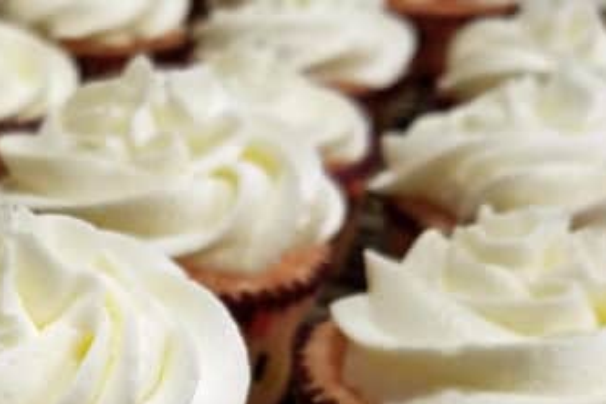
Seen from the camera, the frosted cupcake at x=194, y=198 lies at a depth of 13.1 inches.
